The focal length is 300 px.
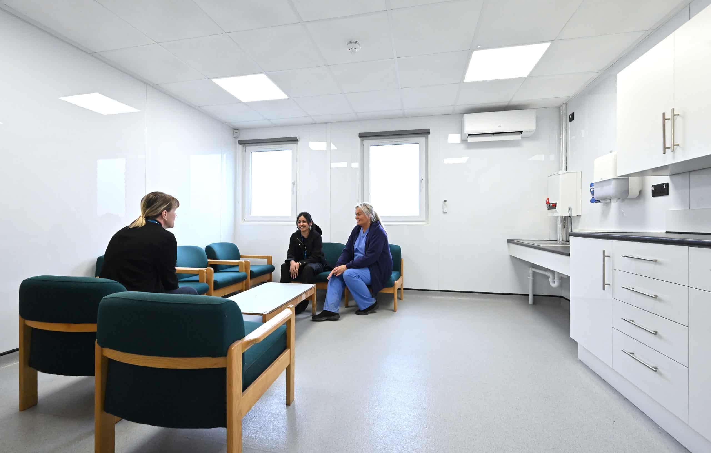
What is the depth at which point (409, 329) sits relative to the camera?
2998mm

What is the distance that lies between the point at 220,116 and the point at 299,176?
1438 millimetres

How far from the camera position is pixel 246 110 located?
427 cm

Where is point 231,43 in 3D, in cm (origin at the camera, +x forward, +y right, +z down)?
(271, -111, -163)

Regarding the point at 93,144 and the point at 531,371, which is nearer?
the point at 531,371

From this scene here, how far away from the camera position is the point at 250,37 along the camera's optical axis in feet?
8.59

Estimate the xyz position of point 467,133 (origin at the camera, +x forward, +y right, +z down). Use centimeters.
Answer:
(418, 153, -129)

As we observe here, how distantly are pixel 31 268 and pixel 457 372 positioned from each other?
3373 millimetres

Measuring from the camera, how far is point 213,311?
105cm

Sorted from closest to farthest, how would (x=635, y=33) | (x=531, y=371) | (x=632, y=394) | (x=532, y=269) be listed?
(x=632, y=394) → (x=531, y=371) → (x=635, y=33) → (x=532, y=269)

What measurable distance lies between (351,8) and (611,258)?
2.47 metres

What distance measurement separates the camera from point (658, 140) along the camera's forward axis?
74.1 inches

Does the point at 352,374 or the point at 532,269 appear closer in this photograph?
the point at 352,374

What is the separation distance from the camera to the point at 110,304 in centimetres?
112

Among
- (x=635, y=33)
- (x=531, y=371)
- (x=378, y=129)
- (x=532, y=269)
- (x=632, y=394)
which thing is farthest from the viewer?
(x=378, y=129)

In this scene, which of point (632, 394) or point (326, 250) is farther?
point (326, 250)

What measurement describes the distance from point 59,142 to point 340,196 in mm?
3158

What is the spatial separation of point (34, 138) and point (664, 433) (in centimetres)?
453

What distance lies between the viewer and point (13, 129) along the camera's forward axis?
229 cm

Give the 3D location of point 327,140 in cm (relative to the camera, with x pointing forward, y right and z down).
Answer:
(479, -44, -135)

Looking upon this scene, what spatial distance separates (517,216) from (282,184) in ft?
11.8

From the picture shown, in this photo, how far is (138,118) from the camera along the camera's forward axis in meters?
3.36

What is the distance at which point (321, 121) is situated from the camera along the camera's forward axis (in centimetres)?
472
